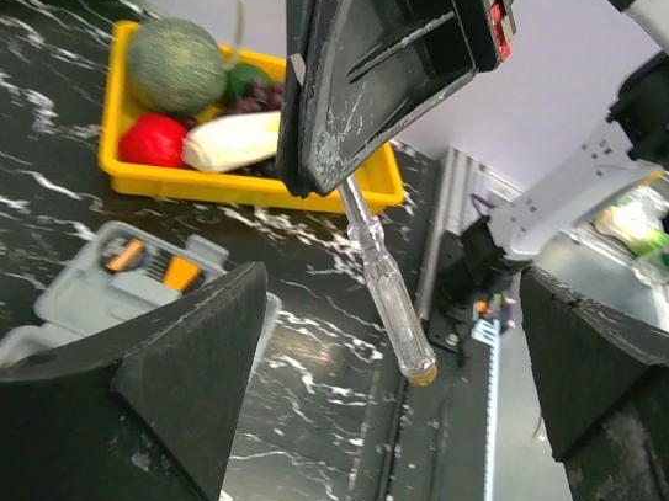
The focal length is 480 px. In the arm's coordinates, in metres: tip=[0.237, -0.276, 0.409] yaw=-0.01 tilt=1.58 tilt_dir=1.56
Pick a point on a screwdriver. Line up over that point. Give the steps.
Screwdriver: pixel (392, 300)
Spot straight below the gripper: (184, 499)
Gap right in the picture ≈ 0.014 m
Gap up in the picture ≈ 0.009 m
Picture right, in the arm's axes = (cos(yaw), sin(yaw)) = (cos(-0.01), sin(-0.01)) = (1.000, -0.010)
Picture up, in the arm's axes = (-sin(yaw), cos(yaw)) = (0.010, 1.000)
Move = gap right × picture right + gap up × picture up = 0.014 × (1.000, -0.010) + 0.009 × (0.010, 1.000) = (0.014, 0.009) m
Goal = tip + move = (0.237, -0.276) + (0.014, 0.009) = (0.251, -0.267) m
Length of the move = √(0.014² + 0.009²) = 0.017 m
Already lined up (within 0.02 m)? 0.017 < 0.02, so yes
